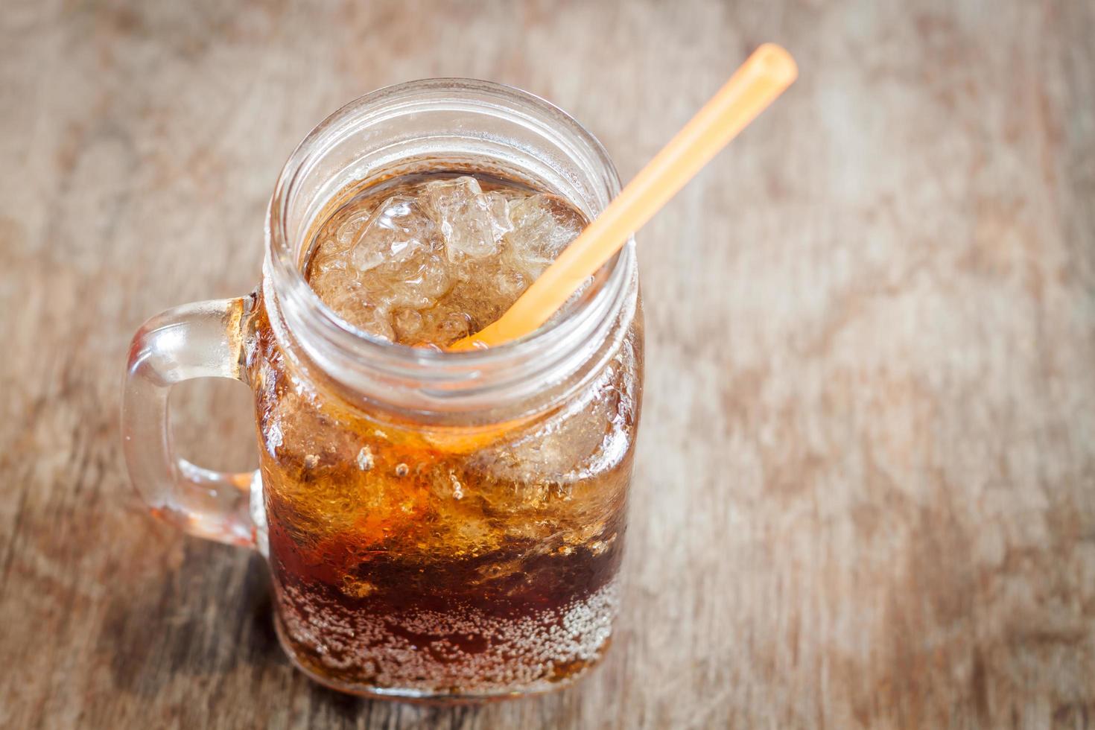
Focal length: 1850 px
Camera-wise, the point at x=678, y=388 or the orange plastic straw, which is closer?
orange plastic straw

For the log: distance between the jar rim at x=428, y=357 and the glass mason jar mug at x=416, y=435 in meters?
0.024

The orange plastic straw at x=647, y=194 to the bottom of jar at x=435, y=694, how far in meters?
0.157

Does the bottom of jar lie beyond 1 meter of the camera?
no

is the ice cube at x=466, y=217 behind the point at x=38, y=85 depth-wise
no

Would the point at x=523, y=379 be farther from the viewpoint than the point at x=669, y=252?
no

